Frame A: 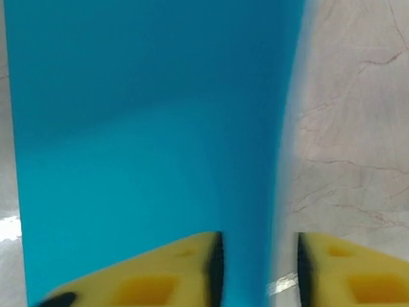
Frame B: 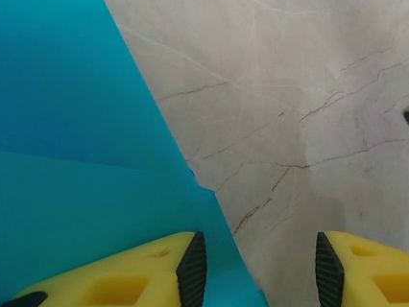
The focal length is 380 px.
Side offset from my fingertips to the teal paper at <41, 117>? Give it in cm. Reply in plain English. Probably 4.2 cm to the left.
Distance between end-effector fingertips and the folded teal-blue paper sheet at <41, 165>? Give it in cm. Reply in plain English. The fingertips are 5.3 cm from the folded teal-blue paper sheet at <41, 165>.
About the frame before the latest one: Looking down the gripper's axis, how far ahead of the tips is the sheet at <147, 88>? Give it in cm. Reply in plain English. Close to 5.2 cm.
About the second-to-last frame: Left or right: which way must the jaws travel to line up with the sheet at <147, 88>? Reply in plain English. The sheet at <147, 88>? left.
